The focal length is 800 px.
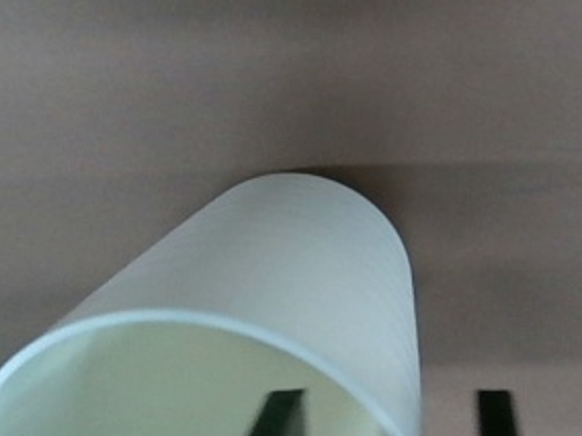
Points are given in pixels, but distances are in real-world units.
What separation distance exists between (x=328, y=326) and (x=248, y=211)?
46 mm

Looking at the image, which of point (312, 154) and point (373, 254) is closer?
point (373, 254)

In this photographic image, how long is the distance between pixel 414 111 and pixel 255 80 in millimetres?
38

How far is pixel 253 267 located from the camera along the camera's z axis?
0.467 feet

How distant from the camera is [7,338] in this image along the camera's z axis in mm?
234

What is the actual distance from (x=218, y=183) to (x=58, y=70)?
45 millimetres

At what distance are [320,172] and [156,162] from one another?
0.132 ft

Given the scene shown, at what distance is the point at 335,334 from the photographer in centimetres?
13.0

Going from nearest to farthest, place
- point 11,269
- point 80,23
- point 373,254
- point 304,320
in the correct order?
point 304,320 → point 373,254 → point 80,23 → point 11,269

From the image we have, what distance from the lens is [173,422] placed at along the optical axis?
18.8 cm

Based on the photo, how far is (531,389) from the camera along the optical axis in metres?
0.206

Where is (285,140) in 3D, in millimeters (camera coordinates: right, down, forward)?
(-1, -19, 192)

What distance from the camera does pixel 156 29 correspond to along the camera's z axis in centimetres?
18.7

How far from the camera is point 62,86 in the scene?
7.81 inches

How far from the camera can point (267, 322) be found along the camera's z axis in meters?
0.126

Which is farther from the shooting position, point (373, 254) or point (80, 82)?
point (80, 82)

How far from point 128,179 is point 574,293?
11.4 cm

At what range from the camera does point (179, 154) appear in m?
0.199

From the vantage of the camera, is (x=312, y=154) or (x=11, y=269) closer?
(x=312, y=154)

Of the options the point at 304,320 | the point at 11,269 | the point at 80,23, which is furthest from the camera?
the point at 11,269

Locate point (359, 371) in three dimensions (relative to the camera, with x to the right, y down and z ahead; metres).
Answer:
(0.011, 0.024, 0.126)

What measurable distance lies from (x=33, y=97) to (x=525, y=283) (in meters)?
0.127

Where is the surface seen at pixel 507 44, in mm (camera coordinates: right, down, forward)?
(48, -39, 170)
